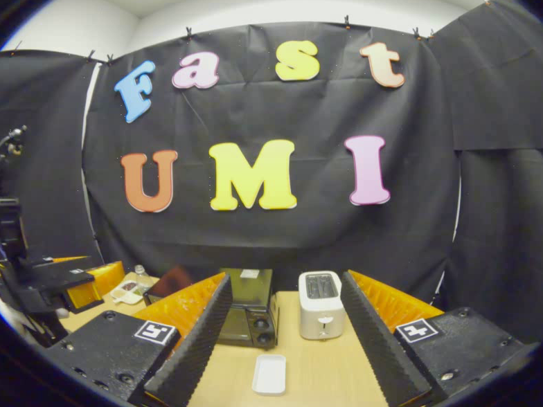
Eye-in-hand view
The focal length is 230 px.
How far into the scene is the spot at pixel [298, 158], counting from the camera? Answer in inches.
I'd say 32.7 inches.

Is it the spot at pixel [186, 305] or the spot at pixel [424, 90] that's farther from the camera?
Farther: the spot at pixel [424, 90]

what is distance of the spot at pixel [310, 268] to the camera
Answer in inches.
Maybe 33.7 inches.

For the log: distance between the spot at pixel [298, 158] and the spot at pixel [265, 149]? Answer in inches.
Roughly 5.3 inches in a straight line.

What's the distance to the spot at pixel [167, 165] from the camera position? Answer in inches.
It's 34.3 inches away.

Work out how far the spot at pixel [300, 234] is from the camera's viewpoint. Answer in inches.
33.2 inches from the camera.

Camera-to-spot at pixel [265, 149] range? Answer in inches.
Maybe 33.3 inches.

